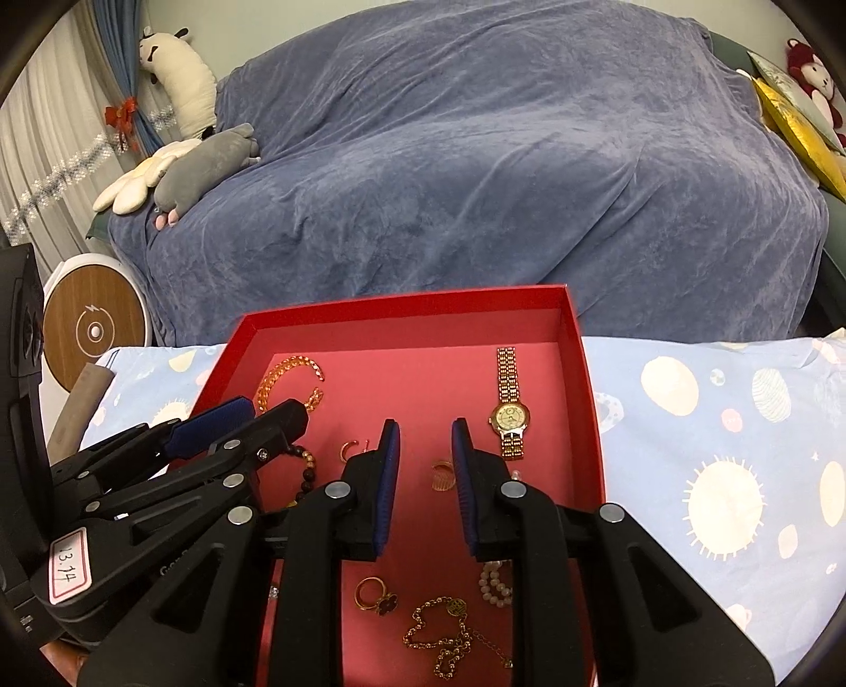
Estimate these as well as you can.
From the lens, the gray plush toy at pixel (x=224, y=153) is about 81 cm away.
